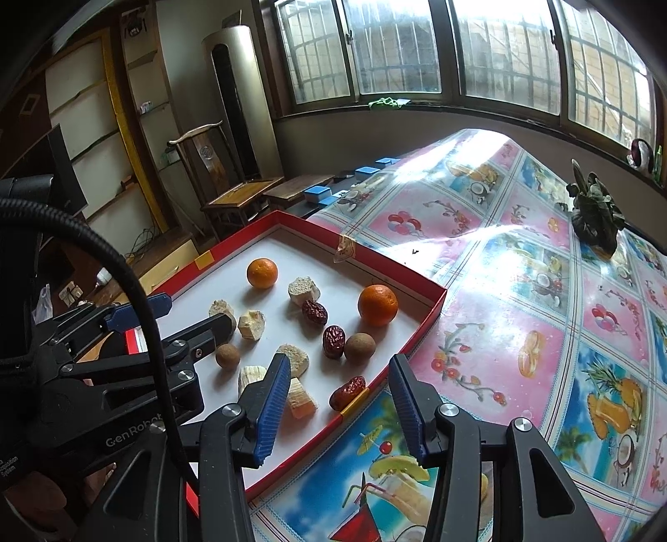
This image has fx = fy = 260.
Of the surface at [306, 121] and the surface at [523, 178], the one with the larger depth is the surface at [306, 121].
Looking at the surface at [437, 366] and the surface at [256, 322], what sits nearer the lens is the surface at [437, 366].
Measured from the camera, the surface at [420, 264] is 0.285 metres away.
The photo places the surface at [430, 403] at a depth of 0.081 metres.
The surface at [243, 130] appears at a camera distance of 1.434 metres.
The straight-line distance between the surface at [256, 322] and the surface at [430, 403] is 0.177 metres.
